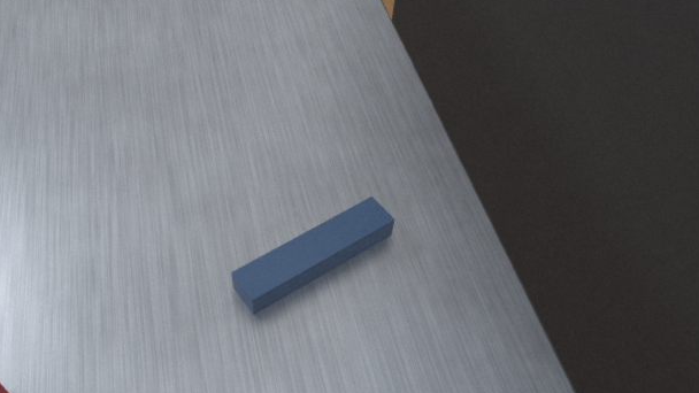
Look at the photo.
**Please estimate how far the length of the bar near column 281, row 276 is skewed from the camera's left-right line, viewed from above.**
~38°

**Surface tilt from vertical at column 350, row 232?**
~90°

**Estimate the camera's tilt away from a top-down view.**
~41°

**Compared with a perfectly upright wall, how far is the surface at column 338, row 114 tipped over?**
~90°

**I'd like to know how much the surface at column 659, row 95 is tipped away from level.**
~90°

